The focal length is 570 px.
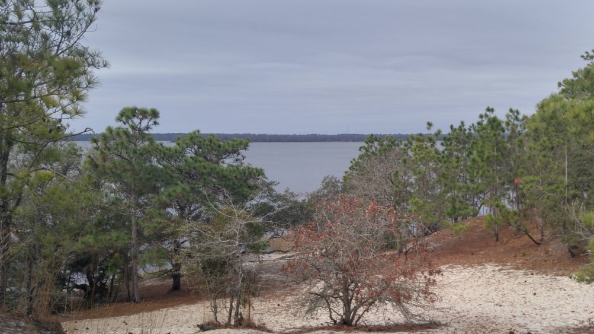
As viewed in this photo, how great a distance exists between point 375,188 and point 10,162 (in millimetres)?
12931

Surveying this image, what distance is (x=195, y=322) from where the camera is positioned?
1311 cm

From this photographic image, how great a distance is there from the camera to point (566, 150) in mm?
15908

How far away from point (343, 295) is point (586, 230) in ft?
13.9

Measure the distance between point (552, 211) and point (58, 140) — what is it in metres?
12.9

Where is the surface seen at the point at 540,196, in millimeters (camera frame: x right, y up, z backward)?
(6928, -822, -15789)

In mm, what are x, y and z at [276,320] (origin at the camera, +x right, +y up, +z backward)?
(-448, -3350, -12361)

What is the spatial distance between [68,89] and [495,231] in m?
18.7

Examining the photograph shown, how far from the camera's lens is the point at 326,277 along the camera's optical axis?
9993 mm

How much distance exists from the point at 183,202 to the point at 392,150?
35.3 ft

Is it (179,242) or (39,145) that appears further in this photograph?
(179,242)

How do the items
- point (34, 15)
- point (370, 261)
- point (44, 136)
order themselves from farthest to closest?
point (370, 261) > point (44, 136) > point (34, 15)

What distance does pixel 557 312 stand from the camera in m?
11.4

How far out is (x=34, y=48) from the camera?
21.4 ft

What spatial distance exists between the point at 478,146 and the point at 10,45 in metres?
16.4

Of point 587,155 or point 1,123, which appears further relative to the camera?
point 587,155

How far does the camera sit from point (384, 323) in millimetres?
11013

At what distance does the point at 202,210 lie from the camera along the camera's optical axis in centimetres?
2016

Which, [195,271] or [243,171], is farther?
[243,171]

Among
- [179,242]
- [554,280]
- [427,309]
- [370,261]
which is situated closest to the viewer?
[370,261]

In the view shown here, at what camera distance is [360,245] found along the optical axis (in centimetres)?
1022

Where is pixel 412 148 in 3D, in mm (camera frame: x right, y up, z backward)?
(4953, 810, -24151)

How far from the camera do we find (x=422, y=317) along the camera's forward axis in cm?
1055
